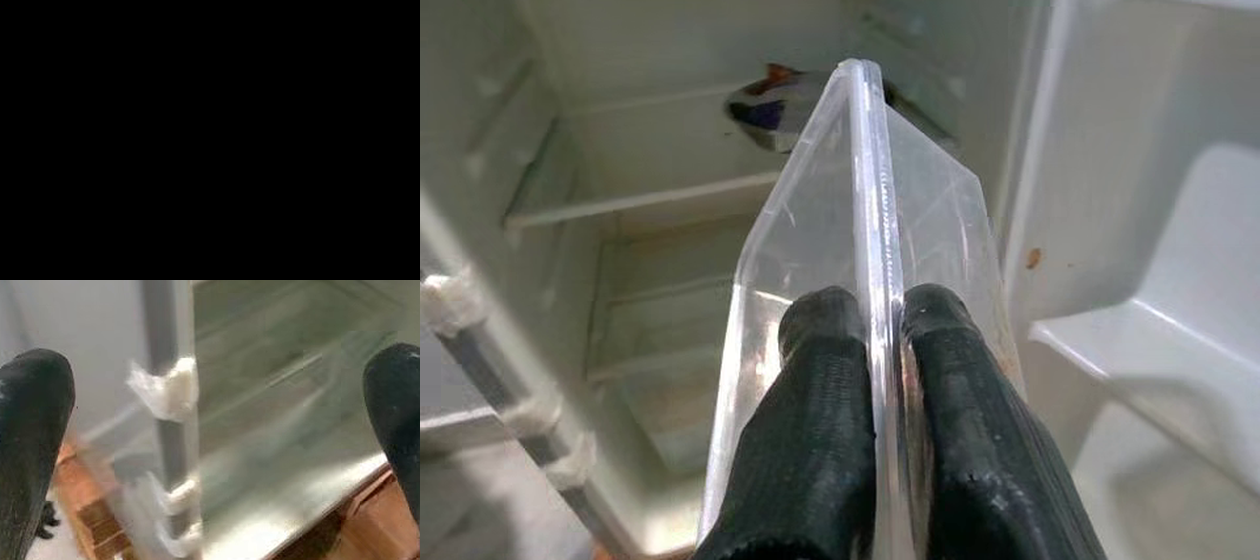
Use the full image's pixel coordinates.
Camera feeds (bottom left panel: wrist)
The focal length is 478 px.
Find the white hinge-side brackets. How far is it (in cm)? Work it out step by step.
Location: (163, 388)
Opposite edges: (136, 395), (199, 387)
Size in the image = sqrt((199 - 136)**2 + (395 - 387)**2) = 64 px
Physical size ~ 4.1 cm
Distance from the camera = focal length * physical size / size in the image = 478 * 4.1 / 64 = 30.6 cm
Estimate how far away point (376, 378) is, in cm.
9.6
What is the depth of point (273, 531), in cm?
63.8
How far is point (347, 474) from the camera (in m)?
0.692
